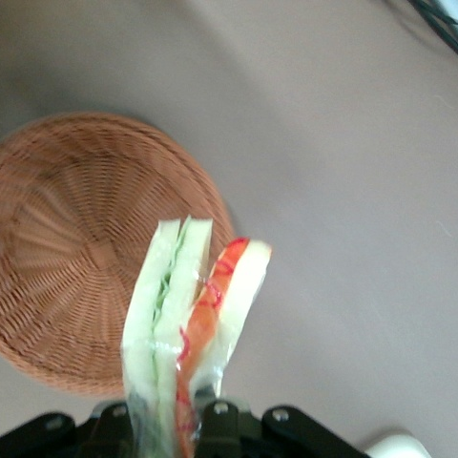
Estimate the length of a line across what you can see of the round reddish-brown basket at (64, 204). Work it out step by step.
True span ≈ 28.8 cm
Edges: (0, 352), (155, 130)
Span in the image = √((155 - 0)² + (352 - 130)²) = 271 px
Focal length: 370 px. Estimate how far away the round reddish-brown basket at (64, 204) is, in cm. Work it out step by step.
Depth = focal length × true span / span in the image = 370 × 28.8 / 271 = 39.3 cm
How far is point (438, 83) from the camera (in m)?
0.395
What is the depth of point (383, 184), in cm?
41.1
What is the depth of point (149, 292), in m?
0.146
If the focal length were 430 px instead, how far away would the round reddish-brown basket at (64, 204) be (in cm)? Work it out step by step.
Depth = focal length × true span / span in the image = 430 × 28.8 / 271 = 45.7 cm
